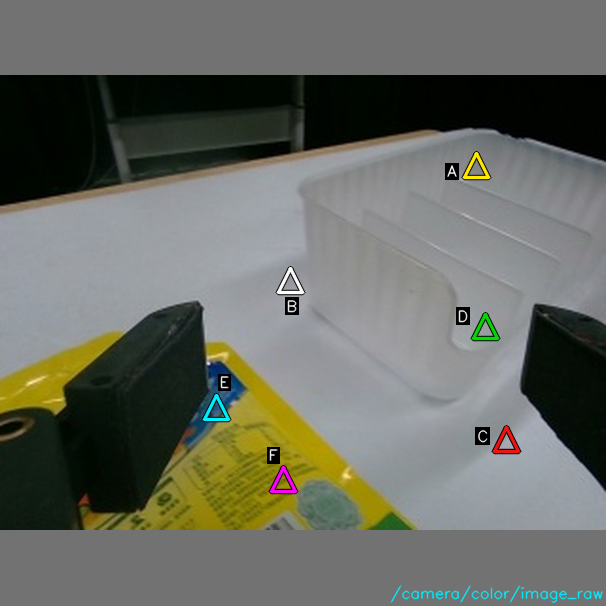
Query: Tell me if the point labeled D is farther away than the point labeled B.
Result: No.
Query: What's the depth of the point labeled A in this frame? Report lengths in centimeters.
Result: 34.8 centimetres, roughly.
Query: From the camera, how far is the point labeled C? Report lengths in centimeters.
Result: Looks like 22.5 centimetres.
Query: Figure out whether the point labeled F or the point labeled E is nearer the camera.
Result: The point labeled F is closer to the camera.
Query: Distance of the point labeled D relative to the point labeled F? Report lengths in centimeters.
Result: Approximately 15.8 centimetres.
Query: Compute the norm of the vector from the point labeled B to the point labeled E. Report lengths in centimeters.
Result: That's roughly 14.6 centimetres.
